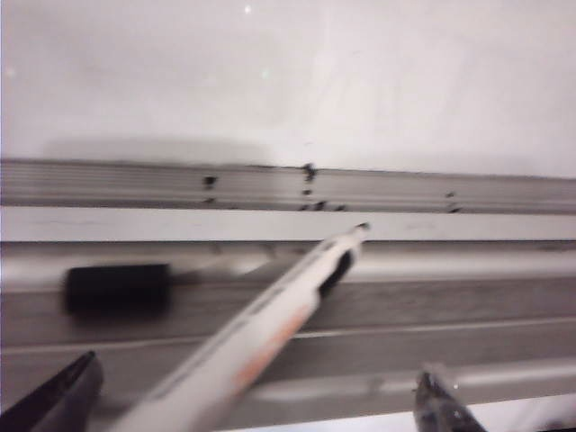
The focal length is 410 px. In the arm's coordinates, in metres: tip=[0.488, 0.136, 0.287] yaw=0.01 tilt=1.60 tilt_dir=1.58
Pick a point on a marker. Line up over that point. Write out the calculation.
Marker: at (291, 301)
Going straight down, the gripper lands at: (256, 429)
Offset right in the picture ~ 0.008 m
Offset up in the picture ~ 0.026 m
Picture right, in the arm's axes = (cos(yaw), sin(yaw)) = (cos(0.01), sin(0.01)) = (1.000, 0.010)
Picture up, in the arm's axes = (-sin(yaw), cos(yaw)) = (-0.010, 1.000)
Move = offset right * picture right + offset up * picture up = 0.008 * (1.000, 0.010) + 0.026 * (-0.010, 1.000) = (0.008, 0.026) m
New position = tip + move = (0.488, 0.136) + (0.008, 0.026) = (0.496, 0.162) m
Length of the move = sqrt(0.008**2 + 0.026**2) = 0.027 m
Lined up before the move (within 0.02 m)? 0.027 >= 0.02, so no
